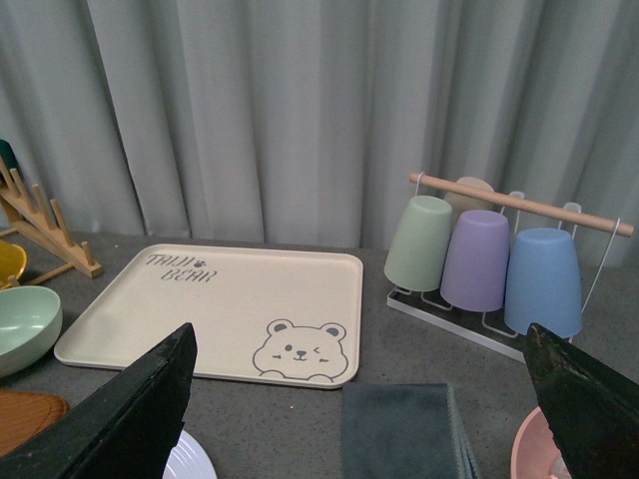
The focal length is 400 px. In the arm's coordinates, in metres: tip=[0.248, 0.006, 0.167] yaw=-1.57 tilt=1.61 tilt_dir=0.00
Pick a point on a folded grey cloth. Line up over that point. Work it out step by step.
Folded grey cloth: pixel (399, 430)
Spot straight below the gripper: below the image
Error right in the image: about 0.062 m
Error up in the image: about 0.179 m
Image right, in the arm's axes = (cos(yaw), sin(yaw)) = (cos(-1.57), sin(-1.57)) = (0.001, -1.000)
Image up, in the arm's axes = (-sin(yaw), cos(yaw)) = (1.000, 0.001)
Move = error right * image right + error up * image up = 0.062 * (0.001, -1.000) + 0.179 * (1.000, 0.001) = (0.179, -0.062) m
Goal = tip + move = (0.248, 0.006) + (0.179, -0.062) = (0.427, -0.056) m
Distance to move = sqrt(0.179^2 + (-0.062)^2) = 0.189 m
Lined up to begin with (within 0.02 m)? 0.189 >= 0.02, so no
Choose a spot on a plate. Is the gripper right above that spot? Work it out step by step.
Plate: pixel (185, 462)
Spot straight below the gripper: below the image
Error right in the image: about -0.132 m
Error up in the image: about 0.135 m
Image right, in the arm's axes = (cos(yaw), sin(yaw)) = (cos(-1.57), sin(-1.57)) = (0.001, -1.000)
Image up, in the arm's axes = (-sin(yaw), cos(yaw)) = (1.000, 0.001)
Move = error right * image right + error up * image up = -0.132 * (0.001, -1.000) + 0.135 * (1.000, 0.001) = (0.135, 0.132) m
Goal = tip + move = (0.248, 0.006) + (0.135, 0.132) = (0.383, 0.138) m
Distance to move = sqrt(0.135^2 + 0.132^2) = 0.189 m
Lined up (within 0.02 m)? 0.189 >= 0.02, so no
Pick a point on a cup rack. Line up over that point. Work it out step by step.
Cup rack: pixel (527, 205)
Spot straight below the gripper: below the image
Error right in the image: about 0.228 m
Error up in the image: about 0.349 m
Image right, in the arm's axes = (cos(yaw), sin(yaw)) = (cos(-1.57), sin(-1.57)) = (0.001, -1.000)
Image up, in the arm's axes = (-sin(yaw), cos(yaw)) = (1.000, 0.001)
Move = error right * image right + error up * image up = 0.228 * (0.001, -1.000) + 0.349 * (1.000, 0.001) = (0.349, -0.228) m
Goal = tip + move = (0.248, 0.006) + (0.349, -0.228) = (0.597, -0.222) m
Distance to move = sqrt(0.349^2 + (-0.228)^2) = 0.417 m
Lined up to begin with (within 0.02 m)? 0.417 >= 0.02, so no
